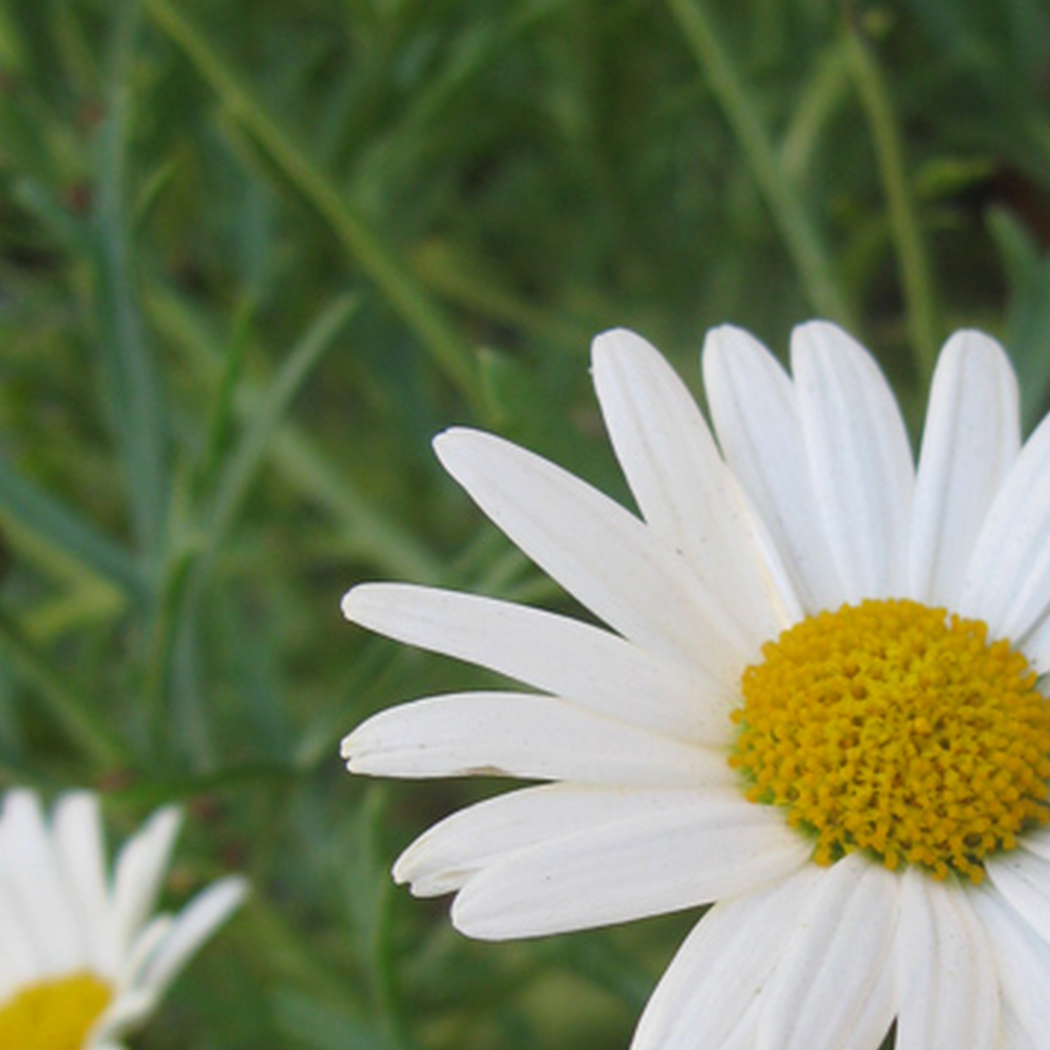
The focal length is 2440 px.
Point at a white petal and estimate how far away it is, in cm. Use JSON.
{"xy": [551, 657], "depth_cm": 11.9}
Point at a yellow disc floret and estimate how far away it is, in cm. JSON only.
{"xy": [898, 736], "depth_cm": 12.1}
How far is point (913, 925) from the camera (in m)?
0.115
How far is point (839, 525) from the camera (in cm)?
12.9
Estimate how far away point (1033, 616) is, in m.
0.129
